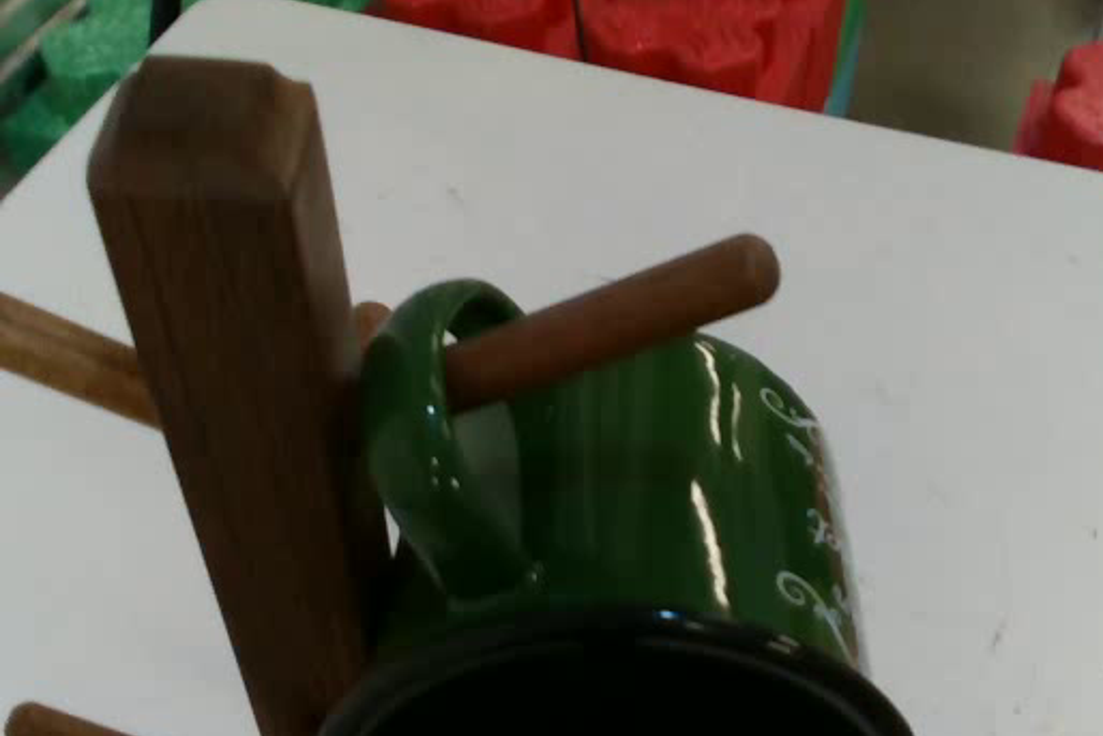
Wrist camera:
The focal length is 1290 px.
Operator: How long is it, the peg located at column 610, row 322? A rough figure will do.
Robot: It comes to about 0.05 meters.
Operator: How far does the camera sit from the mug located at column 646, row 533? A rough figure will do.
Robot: Close to 0.18 meters.
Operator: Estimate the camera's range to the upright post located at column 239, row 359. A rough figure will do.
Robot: Close to 0.16 meters.
